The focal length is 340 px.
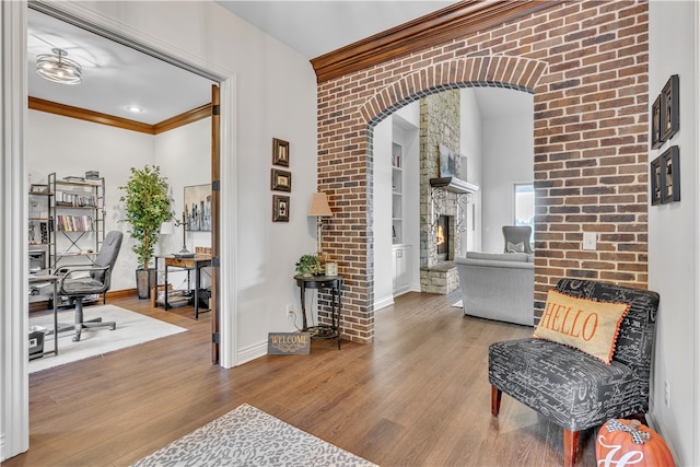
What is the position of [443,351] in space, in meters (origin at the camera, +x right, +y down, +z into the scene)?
(0.91, 1.14, 3.31)

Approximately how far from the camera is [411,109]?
6078mm

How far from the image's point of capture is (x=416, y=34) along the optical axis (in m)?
3.08

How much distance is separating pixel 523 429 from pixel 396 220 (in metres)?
4.60

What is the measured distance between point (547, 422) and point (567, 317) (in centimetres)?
68

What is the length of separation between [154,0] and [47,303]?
4737 mm

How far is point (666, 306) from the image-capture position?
1.75m

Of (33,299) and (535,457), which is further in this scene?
(33,299)

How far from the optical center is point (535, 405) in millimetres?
1821

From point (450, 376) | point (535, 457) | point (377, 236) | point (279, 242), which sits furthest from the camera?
point (377, 236)

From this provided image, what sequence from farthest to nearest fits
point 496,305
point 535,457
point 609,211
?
point 496,305 → point 609,211 → point 535,457

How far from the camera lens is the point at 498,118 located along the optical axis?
32.1 ft

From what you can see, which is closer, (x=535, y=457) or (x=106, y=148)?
(x=535, y=457)

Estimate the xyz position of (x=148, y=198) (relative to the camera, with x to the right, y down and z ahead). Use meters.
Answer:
(-3.37, -0.59, 5.70)

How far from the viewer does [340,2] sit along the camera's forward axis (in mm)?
2756

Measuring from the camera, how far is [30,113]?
4.90 meters

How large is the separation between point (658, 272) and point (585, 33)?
5.57ft

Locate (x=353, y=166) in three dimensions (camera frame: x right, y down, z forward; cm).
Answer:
(4, -70, 360)

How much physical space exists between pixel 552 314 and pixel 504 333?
196cm

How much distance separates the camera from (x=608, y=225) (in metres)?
2.31

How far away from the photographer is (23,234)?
1848 millimetres

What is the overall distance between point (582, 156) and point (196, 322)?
4417 mm

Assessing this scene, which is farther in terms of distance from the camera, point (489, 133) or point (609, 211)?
point (489, 133)
